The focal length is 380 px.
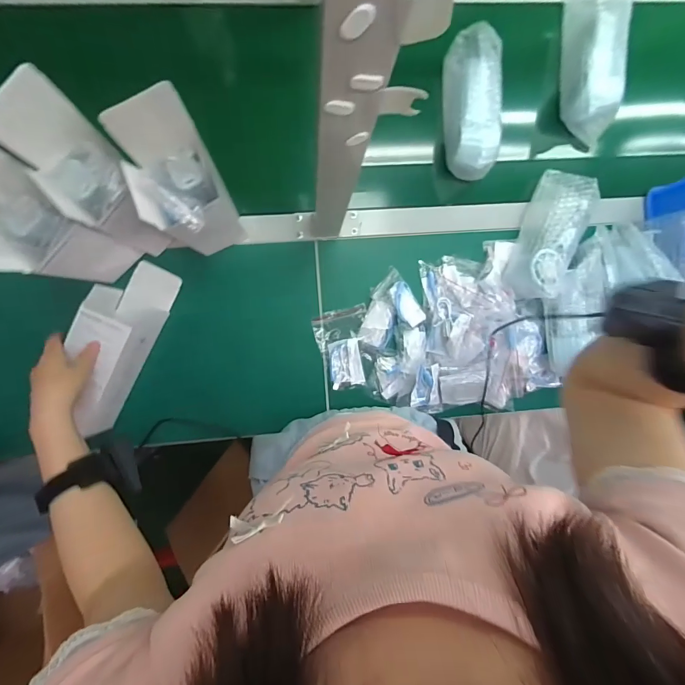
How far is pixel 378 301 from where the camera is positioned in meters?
0.576

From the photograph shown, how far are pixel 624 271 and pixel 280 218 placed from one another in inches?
20.33

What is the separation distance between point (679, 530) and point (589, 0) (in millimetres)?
713

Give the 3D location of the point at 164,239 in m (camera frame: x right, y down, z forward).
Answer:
(-0.263, -0.152, 0.554)

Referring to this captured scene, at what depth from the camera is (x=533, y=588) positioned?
170 mm

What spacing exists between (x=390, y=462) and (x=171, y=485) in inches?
59.44

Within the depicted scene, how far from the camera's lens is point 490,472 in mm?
257

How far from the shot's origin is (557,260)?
0.543m

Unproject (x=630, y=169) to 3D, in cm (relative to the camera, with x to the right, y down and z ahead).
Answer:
(65.5, -39.3, 85.3)

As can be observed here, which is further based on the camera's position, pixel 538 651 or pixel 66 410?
pixel 66 410

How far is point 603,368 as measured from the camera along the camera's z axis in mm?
309

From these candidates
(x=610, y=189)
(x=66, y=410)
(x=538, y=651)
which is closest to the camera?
(x=538, y=651)

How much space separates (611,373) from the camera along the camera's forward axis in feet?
0.999

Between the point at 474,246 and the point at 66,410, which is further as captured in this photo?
the point at 474,246

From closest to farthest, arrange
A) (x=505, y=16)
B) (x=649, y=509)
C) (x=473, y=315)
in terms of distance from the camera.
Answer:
(x=649, y=509)
(x=473, y=315)
(x=505, y=16)

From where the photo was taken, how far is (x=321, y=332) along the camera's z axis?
58.7 cm

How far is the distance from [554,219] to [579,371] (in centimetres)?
31.6

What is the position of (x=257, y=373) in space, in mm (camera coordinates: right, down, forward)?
(-156, 57, 688)

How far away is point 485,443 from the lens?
121.4 centimetres

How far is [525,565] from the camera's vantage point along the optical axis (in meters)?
0.177

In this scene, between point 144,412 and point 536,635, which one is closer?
point 536,635

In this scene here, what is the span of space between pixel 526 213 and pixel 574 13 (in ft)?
0.998

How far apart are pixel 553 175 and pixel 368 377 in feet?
1.385
